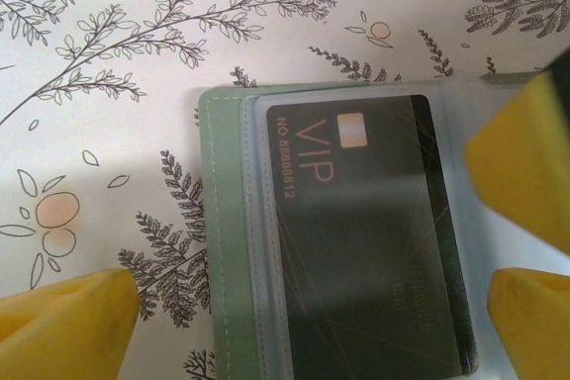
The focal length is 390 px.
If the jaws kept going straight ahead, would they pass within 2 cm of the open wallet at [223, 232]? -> no
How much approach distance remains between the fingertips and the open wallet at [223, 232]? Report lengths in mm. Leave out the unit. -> 23
